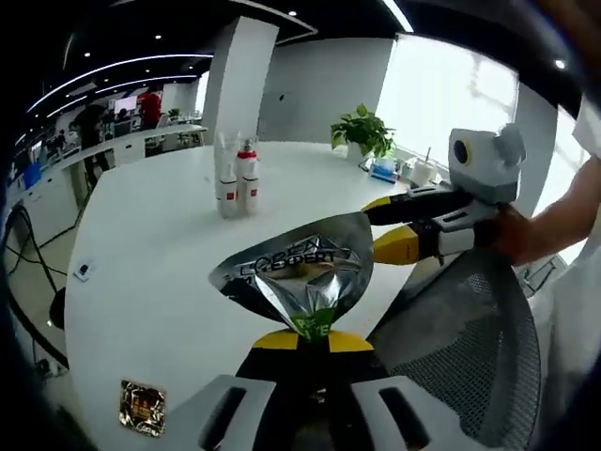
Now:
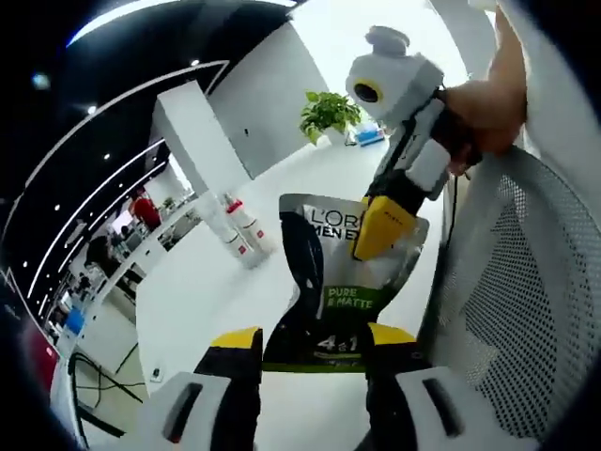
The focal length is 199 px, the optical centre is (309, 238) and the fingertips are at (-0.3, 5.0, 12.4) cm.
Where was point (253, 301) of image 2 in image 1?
[208, 251]
